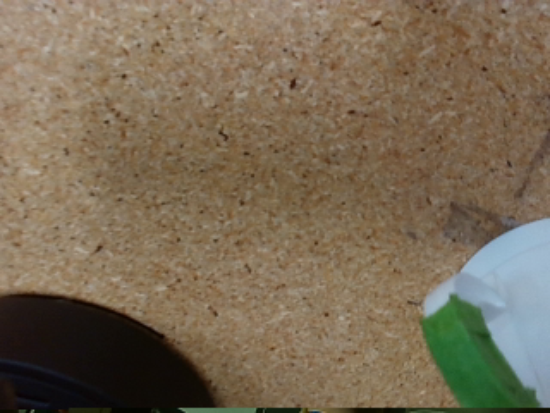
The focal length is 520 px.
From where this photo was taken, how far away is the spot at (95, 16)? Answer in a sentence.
The camera is 130 mm from the spot at (95, 16).

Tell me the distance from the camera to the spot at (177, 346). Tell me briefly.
181 mm.

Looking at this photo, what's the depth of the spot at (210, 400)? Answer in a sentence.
I'd say 191 mm.

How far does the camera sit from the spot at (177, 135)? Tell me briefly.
About 143 mm.

